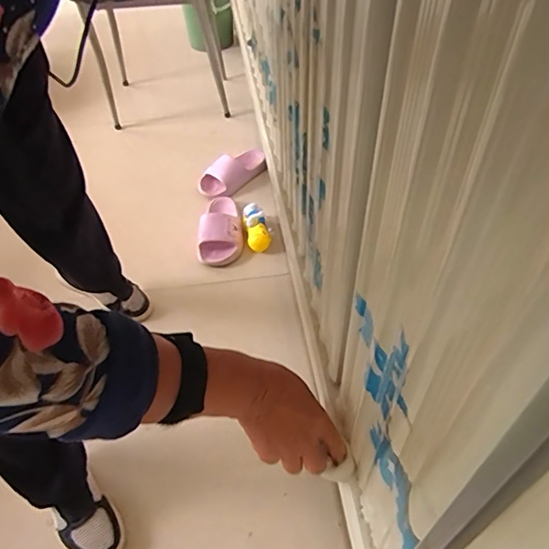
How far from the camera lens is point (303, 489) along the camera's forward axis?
829mm

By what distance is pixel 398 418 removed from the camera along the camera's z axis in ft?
0.993

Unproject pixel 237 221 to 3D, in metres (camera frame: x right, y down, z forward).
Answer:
(-0.091, -0.133, 1.200)

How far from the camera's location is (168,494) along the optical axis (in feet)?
2.723

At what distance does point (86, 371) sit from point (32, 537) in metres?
0.706

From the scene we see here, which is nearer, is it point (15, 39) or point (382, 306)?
point (15, 39)

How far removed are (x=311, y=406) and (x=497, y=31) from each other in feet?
1.104

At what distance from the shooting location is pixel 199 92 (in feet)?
5.832

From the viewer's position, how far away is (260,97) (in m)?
0.928

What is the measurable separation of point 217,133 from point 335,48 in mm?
1219

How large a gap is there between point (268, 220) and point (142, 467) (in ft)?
2.114

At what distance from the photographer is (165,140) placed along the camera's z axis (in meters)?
1.510

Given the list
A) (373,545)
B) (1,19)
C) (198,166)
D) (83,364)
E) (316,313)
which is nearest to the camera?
(1,19)

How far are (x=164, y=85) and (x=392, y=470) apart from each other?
5.512 ft

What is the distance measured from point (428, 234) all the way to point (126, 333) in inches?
8.22

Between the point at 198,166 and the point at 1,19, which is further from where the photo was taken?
the point at 198,166

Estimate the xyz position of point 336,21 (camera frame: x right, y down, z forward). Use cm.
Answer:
(4.3, -17.3, 33.1)

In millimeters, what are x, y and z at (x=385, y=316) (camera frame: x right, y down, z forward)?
(71, 27, 309)

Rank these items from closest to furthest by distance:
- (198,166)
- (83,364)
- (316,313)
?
(83,364) → (316,313) → (198,166)

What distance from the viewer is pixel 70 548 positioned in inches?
29.65

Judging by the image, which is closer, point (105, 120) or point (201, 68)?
point (105, 120)

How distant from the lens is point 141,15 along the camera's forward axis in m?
1.706

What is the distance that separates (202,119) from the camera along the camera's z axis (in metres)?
1.540
